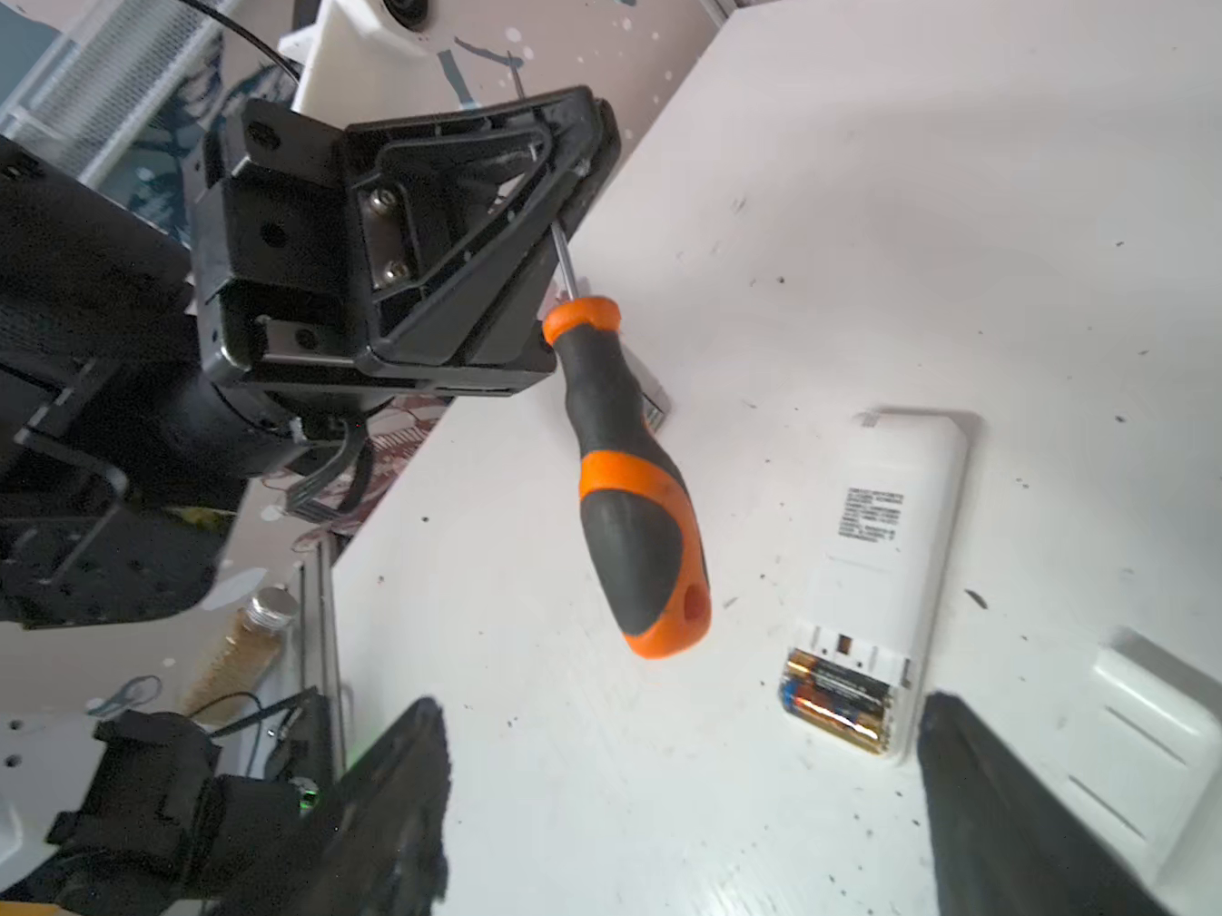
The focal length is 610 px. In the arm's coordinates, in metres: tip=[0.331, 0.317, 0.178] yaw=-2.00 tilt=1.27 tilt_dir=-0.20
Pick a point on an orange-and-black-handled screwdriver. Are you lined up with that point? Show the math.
Orange-and-black-handled screwdriver: at (639, 523)
Going straight down, the gripper lands at: (989, 843)
Gap right in the image ≈ -0.016 m
Gap up in the image ≈ 0.041 m
Image right, in the arm's axes = (cos(yaw), sin(yaw)) = (cos(-2.00), sin(-2.00)) = (-0.416, -0.909)
Image up, in the arm's axes = (-sin(yaw), cos(yaw)) = (0.909, -0.416)
Move = gap right * image right + gap up * image up = -0.016 * (-0.416, -0.909) + 0.041 * (0.909, -0.416) = (0.044, -0.003) m
Target = tip + move = (0.331, 0.317) + (0.044, -0.003) = (0.375, 0.314) m
Distance to move = sqrt(0.044^2 + (-0.003)^2) = 0.044 m
Lined up (within 0.02 m)? 0.044 >= 0.02, so no
